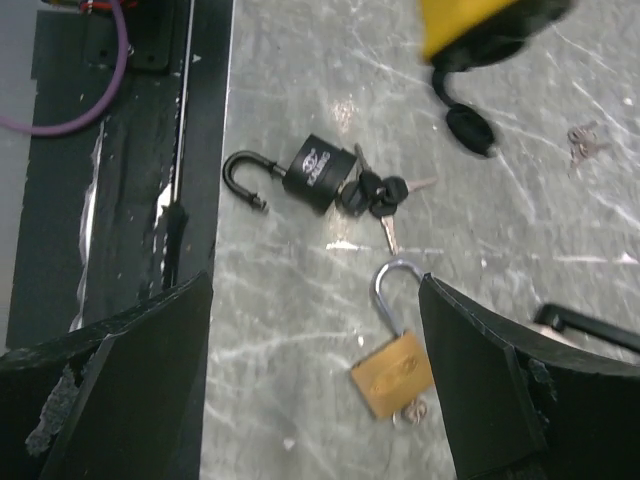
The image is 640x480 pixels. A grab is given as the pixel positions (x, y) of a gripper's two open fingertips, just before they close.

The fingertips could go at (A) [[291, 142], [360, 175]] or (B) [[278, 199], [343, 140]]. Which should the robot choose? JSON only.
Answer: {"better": "B", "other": "blocked"}

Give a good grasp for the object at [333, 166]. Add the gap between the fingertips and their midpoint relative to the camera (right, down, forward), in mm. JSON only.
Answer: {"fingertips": [[298, 219], [336, 134]], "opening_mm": 89, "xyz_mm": [-8, -57, 361]}

